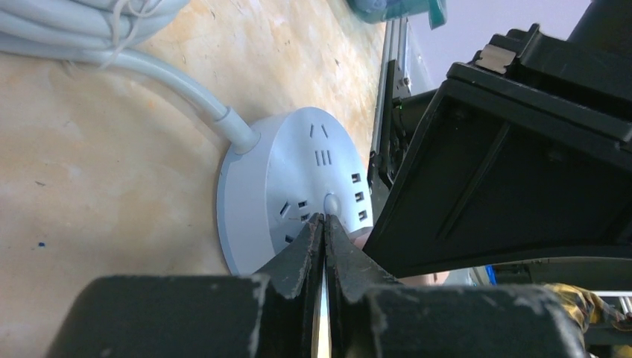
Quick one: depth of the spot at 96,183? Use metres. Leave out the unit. 0.102
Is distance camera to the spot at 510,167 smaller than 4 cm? No.
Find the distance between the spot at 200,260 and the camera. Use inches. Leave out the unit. 5.2
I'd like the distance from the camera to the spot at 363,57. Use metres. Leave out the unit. 0.350
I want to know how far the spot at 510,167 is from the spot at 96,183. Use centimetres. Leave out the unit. 13.1
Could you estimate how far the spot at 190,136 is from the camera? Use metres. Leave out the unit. 0.136
